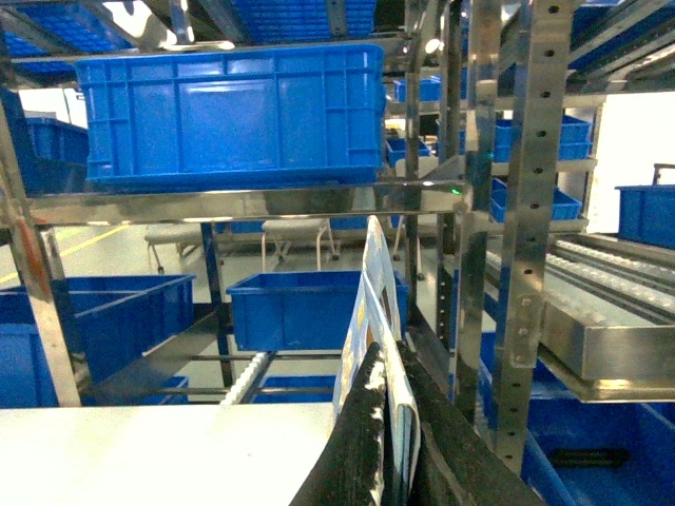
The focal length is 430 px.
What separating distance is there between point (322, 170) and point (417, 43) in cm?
62.5

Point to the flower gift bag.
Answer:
[371,305]

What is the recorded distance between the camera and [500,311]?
0.664 meters

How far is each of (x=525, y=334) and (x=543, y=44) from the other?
408 mm

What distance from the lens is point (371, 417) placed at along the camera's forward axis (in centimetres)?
7.1

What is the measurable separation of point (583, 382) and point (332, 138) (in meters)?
0.465

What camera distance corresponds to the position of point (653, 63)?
111.2cm

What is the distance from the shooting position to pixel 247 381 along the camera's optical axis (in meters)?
0.922

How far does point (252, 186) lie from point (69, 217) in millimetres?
257

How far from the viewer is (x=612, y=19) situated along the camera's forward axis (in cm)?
78.8

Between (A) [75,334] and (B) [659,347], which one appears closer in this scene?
(B) [659,347]

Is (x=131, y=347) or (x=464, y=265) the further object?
(x=131, y=347)

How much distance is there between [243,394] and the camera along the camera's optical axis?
0.856 metres

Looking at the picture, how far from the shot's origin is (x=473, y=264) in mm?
604

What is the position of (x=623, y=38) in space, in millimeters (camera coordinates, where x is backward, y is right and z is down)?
(-918, 602, -489)

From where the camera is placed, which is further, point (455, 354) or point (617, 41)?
point (617, 41)

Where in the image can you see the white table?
(158, 453)

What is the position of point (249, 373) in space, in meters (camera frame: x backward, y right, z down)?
(-0.960, -0.221, 0.253)

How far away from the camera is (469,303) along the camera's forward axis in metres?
0.623
